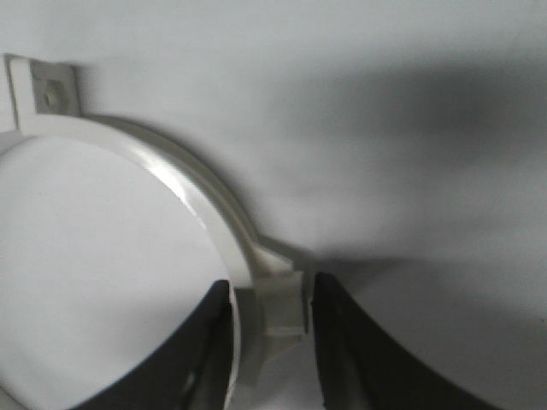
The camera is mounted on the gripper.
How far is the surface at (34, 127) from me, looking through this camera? 11.3 centimetres.
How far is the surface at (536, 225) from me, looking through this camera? 11.9 centimetres.
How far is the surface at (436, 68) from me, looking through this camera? 11.7 centimetres.
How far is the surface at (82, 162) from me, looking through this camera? 13.2 centimetres.
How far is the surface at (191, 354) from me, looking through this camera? 7.7 centimetres.
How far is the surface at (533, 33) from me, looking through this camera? 11.3 centimetres.
